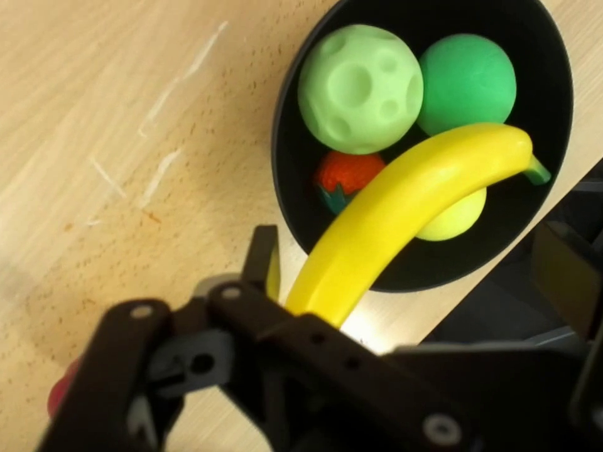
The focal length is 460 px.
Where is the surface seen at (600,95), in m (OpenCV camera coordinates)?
(0.230, -0.101, 0.338)

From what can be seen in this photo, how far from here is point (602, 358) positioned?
78 mm

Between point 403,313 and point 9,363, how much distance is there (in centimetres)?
27.1

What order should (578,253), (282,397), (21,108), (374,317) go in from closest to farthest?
(282,397)
(578,253)
(21,108)
(374,317)

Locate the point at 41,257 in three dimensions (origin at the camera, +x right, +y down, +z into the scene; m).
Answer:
(-0.151, 0.018, 0.284)

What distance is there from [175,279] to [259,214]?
6.8cm

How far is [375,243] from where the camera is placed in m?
0.20

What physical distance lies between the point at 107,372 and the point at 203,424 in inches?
11.63

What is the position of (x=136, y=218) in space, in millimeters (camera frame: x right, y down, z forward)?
(-99, -5, 287)

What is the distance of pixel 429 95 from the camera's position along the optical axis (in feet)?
0.87

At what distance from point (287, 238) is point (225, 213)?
5.1 cm

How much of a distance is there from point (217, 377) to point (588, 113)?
0.36 meters

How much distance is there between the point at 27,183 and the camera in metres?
0.27

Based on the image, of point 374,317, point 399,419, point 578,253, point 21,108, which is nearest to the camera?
point 399,419

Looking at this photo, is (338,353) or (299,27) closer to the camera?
(338,353)

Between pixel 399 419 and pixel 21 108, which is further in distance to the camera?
pixel 21 108

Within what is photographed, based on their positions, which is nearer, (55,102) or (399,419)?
(399,419)

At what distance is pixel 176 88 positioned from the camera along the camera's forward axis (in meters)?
0.27

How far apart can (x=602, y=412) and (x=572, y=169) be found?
346 millimetres

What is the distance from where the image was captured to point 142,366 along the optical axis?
0.09 m

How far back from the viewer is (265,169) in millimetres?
292

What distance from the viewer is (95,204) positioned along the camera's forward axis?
28.1 centimetres

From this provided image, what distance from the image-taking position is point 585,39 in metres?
0.32
